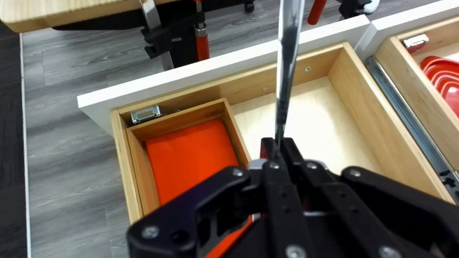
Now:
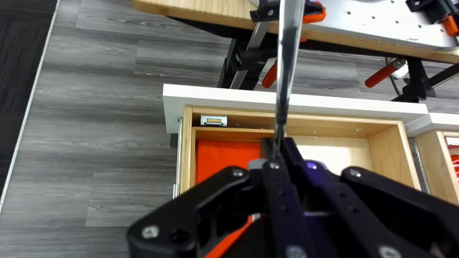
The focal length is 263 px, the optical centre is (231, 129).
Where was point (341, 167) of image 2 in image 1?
[307, 115]
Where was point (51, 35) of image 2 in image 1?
[25, 101]
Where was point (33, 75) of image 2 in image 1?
[21, 144]
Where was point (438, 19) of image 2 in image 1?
out of view
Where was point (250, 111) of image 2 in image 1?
[180, 91]
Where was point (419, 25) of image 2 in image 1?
out of view
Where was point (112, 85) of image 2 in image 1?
[96, 125]
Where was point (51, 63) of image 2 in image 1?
[34, 127]
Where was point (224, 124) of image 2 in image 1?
[158, 114]
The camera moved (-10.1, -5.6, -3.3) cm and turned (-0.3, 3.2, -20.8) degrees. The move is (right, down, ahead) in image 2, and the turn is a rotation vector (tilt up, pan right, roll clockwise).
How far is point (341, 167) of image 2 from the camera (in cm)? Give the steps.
In image 1: (307, 115)
Lens distortion: small
Without the rotation = (307, 115) rotated by (0.3, -3.2, 20.8) degrees = (292, 139)
Disparity in x = 292 - 341 = -49 px
Pixels from centre = 292 - 231 = 61 px
Depth = (focal length * move right - pixels from centre * move ahead) / disparity = (263 * (-10.1) - 61 * (-3.3)) / (-49) = (-2656.3 - (-201.3)) / (-49) = -2455 / (-49) = 50.1 cm
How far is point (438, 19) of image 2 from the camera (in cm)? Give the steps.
In image 1: out of view, so can't triangulate
Depth: about 40.4 cm
